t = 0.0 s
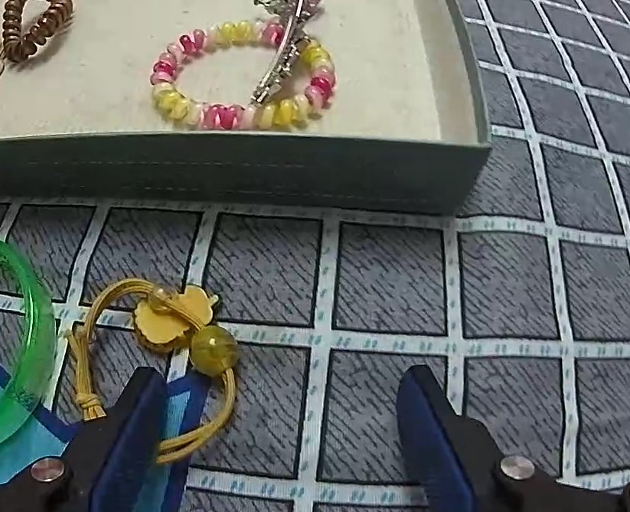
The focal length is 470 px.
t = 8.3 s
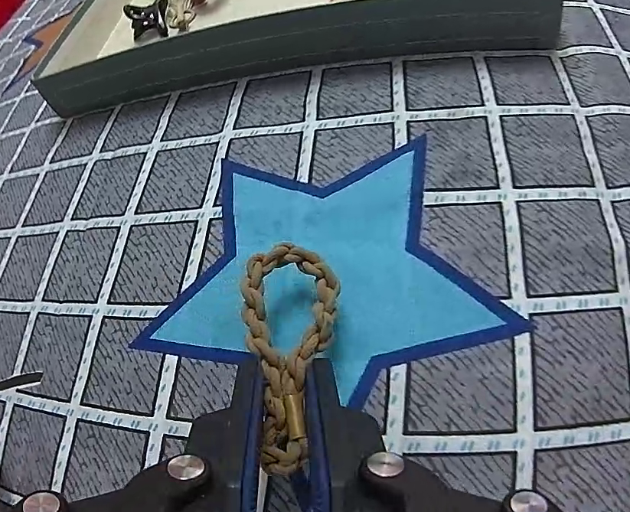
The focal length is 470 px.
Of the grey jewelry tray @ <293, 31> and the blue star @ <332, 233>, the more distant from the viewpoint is the grey jewelry tray.
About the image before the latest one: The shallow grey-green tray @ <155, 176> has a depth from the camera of 13.9 cm.
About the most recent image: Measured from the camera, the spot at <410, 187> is 17.2 cm away.
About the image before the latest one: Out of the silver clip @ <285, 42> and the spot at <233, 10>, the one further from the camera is the spot at <233, 10>.
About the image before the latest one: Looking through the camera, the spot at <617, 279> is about 14.5 cm away.
